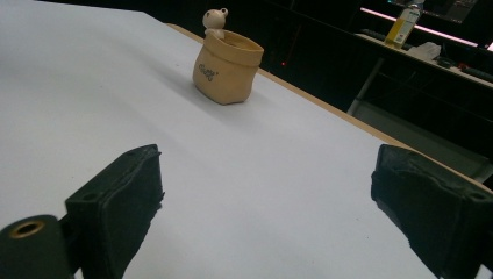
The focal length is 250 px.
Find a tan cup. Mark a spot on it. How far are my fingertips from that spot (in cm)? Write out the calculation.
Where the fingertips would meet: at (266, 154), depth ≈ 11.2 cm
Tan cup: at (228, 61), depth ≈ 30.0 cm
Forward = object depth − fingertip depth = 30.0 − 11.2 = 18.8 cm
Right of the fingertips ≈ -3.0 cm
Down from the fingertips ≈ -10.0 cm
Distance = √(forward² + right² + down²) = √(18.8² + (-3.0)² + (-10.0)²) = 21.5 cm
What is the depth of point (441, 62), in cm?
105.9
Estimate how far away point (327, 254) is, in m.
0.183
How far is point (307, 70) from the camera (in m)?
1.774
